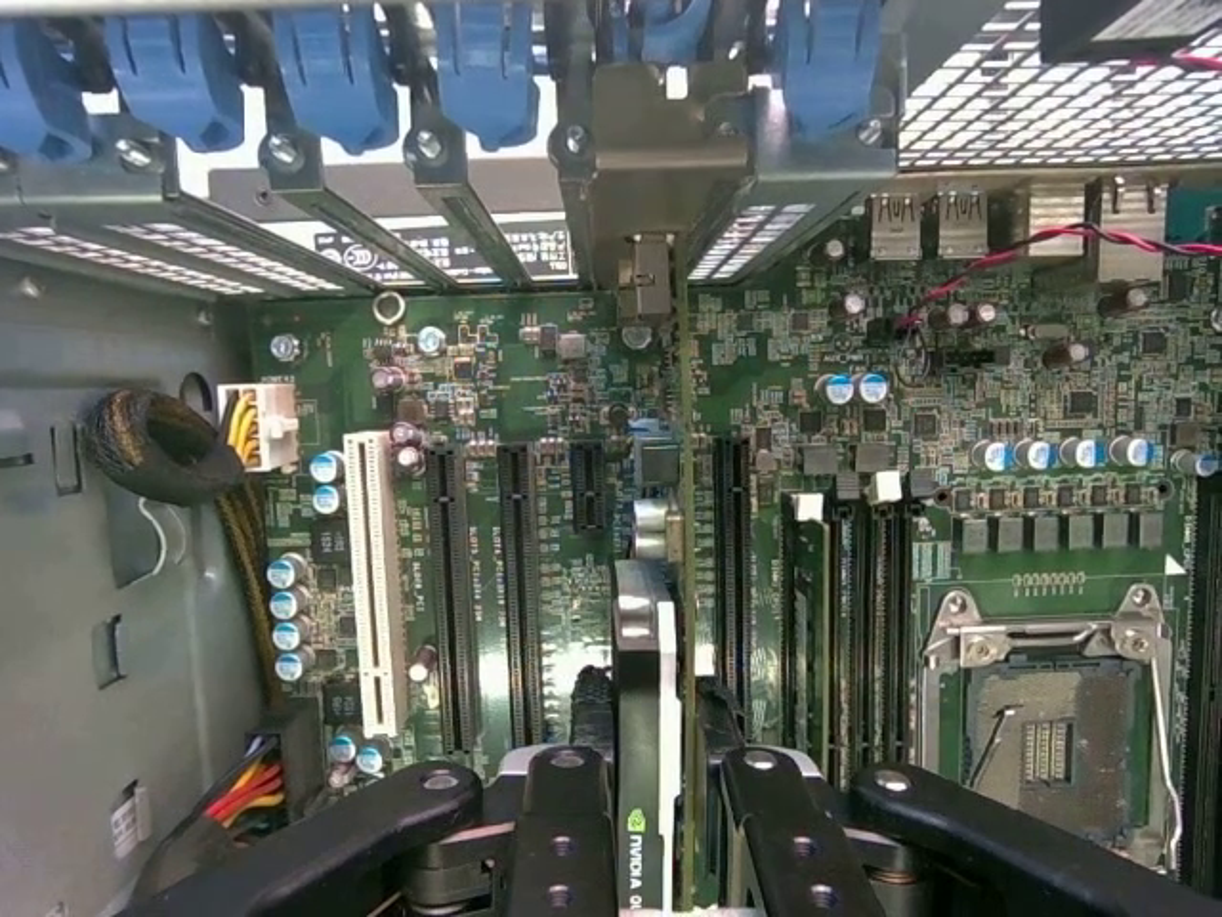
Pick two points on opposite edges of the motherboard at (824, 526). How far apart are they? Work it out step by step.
True span ≈ 26.9 cm
Opposite edges: (286, 473), (1195, 563)
Span in pixels = √((1195 - 286)² + (563 - 473)²) = 913 px
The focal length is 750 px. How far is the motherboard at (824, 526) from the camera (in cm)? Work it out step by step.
Depth = focal length × true span / span in pixels = 750 × 26.9 / 913 = 22.1 cm
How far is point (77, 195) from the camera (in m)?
0.104
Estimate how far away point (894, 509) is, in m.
0.215
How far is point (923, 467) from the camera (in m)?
0.218
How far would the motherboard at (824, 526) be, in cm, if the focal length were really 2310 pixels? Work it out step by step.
Depth = focal length × true span / span in pixels = 2310 × 26.9 / 913 = 68.1 cm
